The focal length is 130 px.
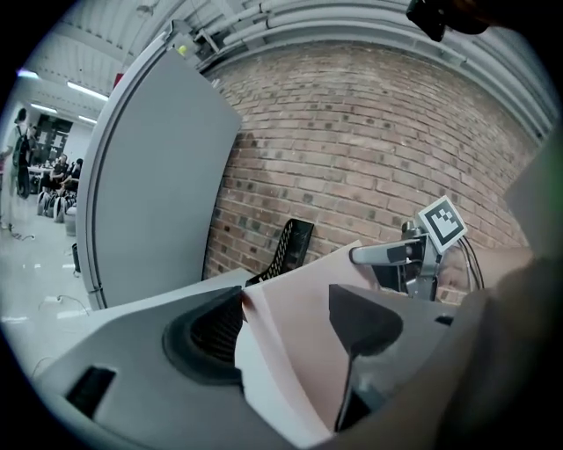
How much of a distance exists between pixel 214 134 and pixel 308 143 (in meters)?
0.418

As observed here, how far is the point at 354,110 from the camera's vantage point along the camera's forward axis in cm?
45.9

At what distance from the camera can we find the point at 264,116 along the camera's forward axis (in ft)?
2.021

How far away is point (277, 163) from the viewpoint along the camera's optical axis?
582mm

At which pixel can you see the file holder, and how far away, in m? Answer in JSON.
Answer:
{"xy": [290, 247], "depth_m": 0.543}

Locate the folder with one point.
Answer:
(294,338)

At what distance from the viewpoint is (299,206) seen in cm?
54.4

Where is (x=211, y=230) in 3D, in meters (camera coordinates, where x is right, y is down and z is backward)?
(-0.414, 0.042, -0.709)

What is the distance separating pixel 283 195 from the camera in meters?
0.568

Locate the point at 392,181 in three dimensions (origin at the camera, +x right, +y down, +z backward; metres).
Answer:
(0.425, -0.164, -0.420)

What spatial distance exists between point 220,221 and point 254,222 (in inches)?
8.81

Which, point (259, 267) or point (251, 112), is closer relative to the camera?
point (259, 267)

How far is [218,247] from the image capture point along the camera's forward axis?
0.687m

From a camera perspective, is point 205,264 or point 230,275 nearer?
point 230,275

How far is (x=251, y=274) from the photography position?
600mm

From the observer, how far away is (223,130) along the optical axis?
51.2 cm

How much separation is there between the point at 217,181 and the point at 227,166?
5.93 inches

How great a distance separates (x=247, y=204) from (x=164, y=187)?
35.9 cm

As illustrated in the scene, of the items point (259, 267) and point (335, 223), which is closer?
point (335, 223)
